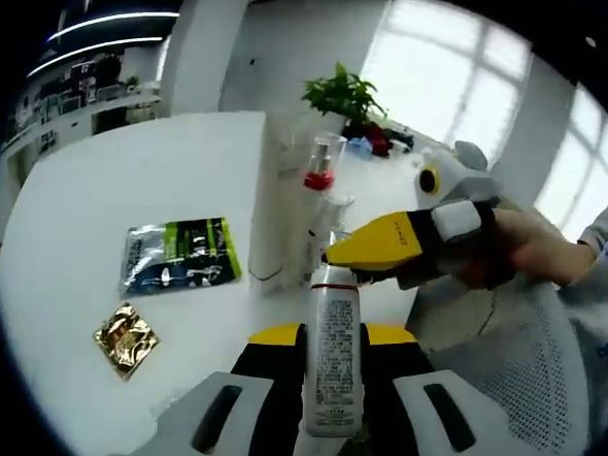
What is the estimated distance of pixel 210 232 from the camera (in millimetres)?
286

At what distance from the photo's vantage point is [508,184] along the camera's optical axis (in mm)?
1454

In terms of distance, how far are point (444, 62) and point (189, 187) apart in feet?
8.067

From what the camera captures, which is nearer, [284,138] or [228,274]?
[284,138]

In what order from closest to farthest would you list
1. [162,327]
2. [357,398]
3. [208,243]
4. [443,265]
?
[357,398] → [443,265] → [162,327] → [208,243]

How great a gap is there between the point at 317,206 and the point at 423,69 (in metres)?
2.375

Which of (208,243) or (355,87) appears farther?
(355,87)

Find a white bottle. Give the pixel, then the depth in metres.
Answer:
(332, 373), 0.084 metres

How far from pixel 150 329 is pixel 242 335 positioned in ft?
0.318

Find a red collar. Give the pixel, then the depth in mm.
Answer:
(315, 178), 194 mm

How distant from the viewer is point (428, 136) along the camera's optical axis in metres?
1.795

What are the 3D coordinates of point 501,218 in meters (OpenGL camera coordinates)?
(0.152, 0.008, -0.118)

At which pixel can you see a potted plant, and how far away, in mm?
(340, 90), 852 mm

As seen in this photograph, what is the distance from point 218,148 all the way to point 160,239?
39.9 centimetres

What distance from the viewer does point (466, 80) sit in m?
1.334

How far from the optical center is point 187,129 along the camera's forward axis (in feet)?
2.197

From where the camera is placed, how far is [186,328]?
17.4cm

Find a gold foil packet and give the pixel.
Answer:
[126,337]

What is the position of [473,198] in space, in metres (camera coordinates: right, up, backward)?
(0.139, 0.025, -0.140)

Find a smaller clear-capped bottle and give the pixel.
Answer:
(330, 222)

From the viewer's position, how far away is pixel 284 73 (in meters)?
2.230

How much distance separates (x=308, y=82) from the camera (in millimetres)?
891

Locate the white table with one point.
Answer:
(98,198)
